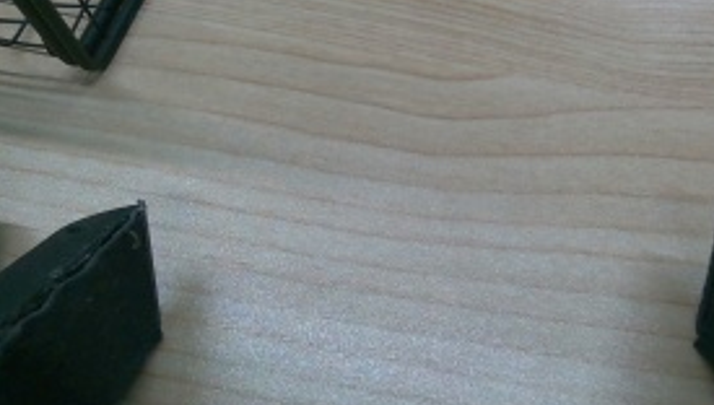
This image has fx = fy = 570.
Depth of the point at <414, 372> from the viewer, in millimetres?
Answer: Estimated at 94 millimetres.
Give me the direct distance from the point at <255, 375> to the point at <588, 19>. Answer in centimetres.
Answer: Best guess: 10.3 centimetres.
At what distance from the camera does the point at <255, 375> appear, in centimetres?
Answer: Approximately 9.5 centimetres.
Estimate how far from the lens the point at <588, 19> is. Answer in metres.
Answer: I'd say 0.125 metres.
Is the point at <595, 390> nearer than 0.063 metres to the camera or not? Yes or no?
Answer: No
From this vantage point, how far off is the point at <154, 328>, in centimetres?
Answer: Close to 9.1 centimetres.
